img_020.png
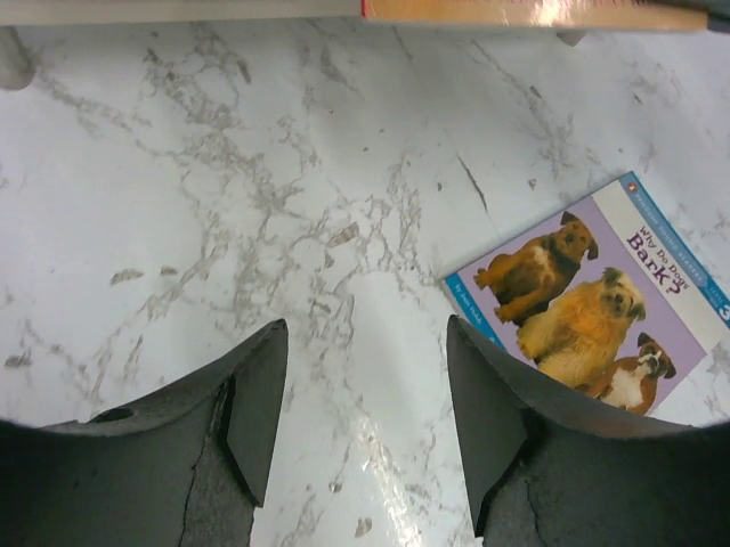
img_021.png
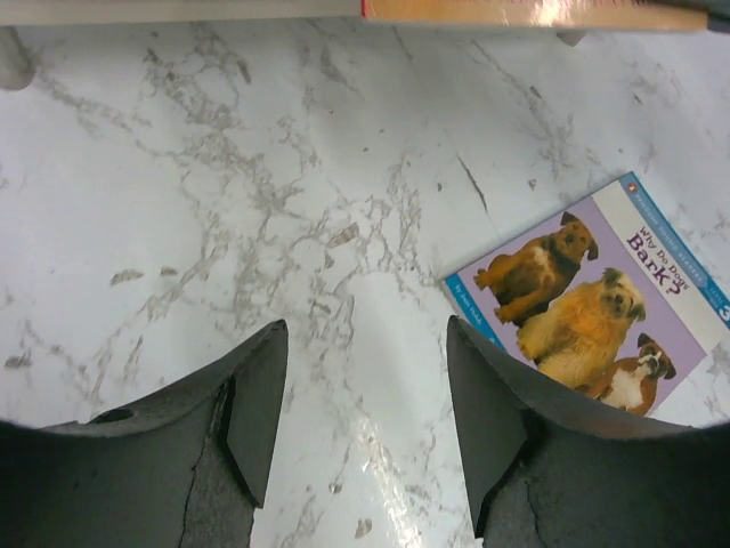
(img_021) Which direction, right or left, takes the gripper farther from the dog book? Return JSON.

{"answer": "left"}

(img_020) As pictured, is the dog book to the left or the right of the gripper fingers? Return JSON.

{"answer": "right"}

